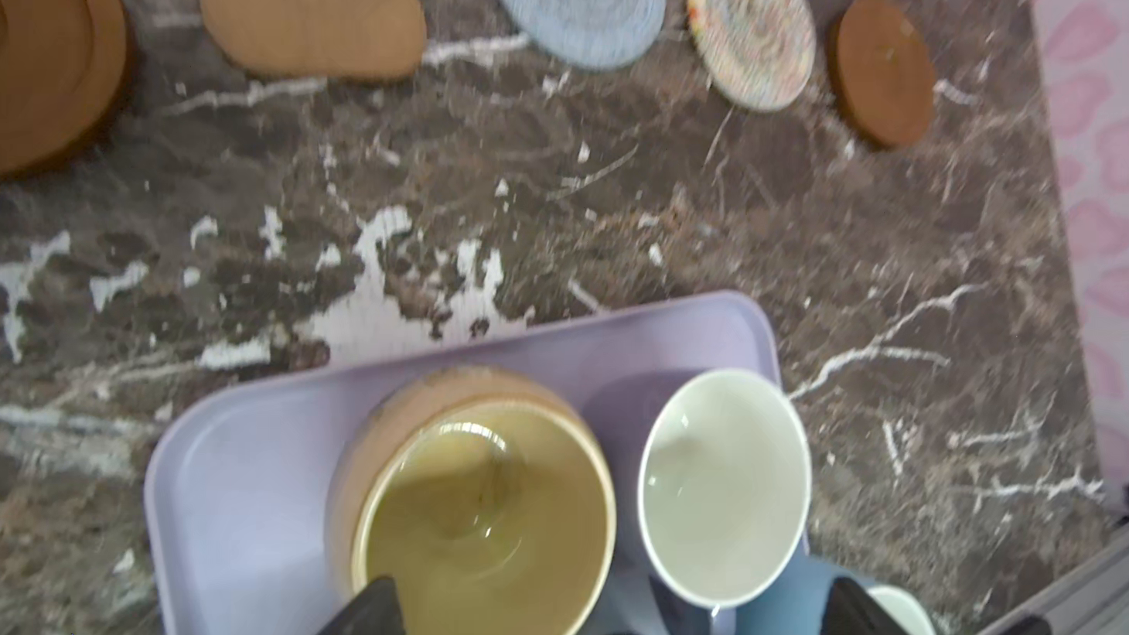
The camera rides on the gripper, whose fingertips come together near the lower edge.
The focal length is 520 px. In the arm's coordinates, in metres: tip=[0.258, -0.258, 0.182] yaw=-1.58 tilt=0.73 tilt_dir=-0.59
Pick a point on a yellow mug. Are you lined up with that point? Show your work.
Yellow mug: pixel (469, 493)
Going straight down, the gripper lands at: (449, 474)
Error right in the image ≈ 0.009 m
Error up in the image ≈ -0.008 m
Image right, in the arm's axes = (cos(yaw), sin(yaw)) = (cos(-1.58), sin(-1.58)) = (-0.009, -1.000)
Image up, in the arm's axes = (-sin(yaw), cos(yaw)) = (1.000, -0.009)
Move = error right · image right + error up · image up = 0.009 · (-0.009, -1.000) + (-0.008) · (1.000, -0.009) = (-0.008, -0.009) m
Goal = tip + move = (0.258, -0.258) + (-0.008, -0.009) = (0.250, -0.267) m
Distance to move = √((-0.008)² + (-0.009)²) = 0.012 m
Lined up (within 0.02 m)? 0.012 < 0.02, so yes
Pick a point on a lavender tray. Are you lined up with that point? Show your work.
Lavender tray: pixel (243, 463)
Going straight down, the gripper lands at: (449, 474)
Error right in the image ≈ -0.079 m
Error up in the image ≈ 0.008 m
Image right, in the arm's axes = (cos(yaw), sin(yaw)) = (cos(-1.58), sin(-1.58)) = (-0.009, -1.000)
Image up, in the arm's axes = (-sin(yaw), cos(yaw)) = (1.000, -0.009)
Move = error right · image right + error up · image up = -0.079 · (-0.009, -1.000) + 0.008 · (1.000, -0.009) = (0.009, 0.079) m
Goal = tip + move = (0.258, -0.258) + (0.009, 0.079) = (0.267, -0.179) m
Distance to move = √(0.009² + 0.079²) = 0.080 m
Lined up (within 0.02 m)? 0.080 ≥ 0.02, so no
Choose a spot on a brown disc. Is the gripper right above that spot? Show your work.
Brown disc: pixel (882, 70)
Going straight down, the gripper lands at: (449, 474)
Error right in the image ≈ 0.309 m
Error up in the image ≈ 0.257 m
Image right, in the arm's axes = (cos(yaw), sin(yaw)) = (cos(-1.58), sin(-1.58)) = (-0.009, -1.000)
Image up, in the arm's axes = (-sin(yaw), cos(yaw)) = (1.000, -0.009)
Move = error right · image right + error up · image up = 0.309 · (-0.009, -1.000) + 0.257 · (1.000, -0.009) = (0.254, -0.311) m
Goal = tip + move = (0.258, -0.258) + (0.254, -0.311) = (0.512, -0.569) m
Distance to move = √(0.254² + (-0.311)²) = 0.402 m
Lined up (within 0.02 m)? 0.402 ≥ 0.02, so no
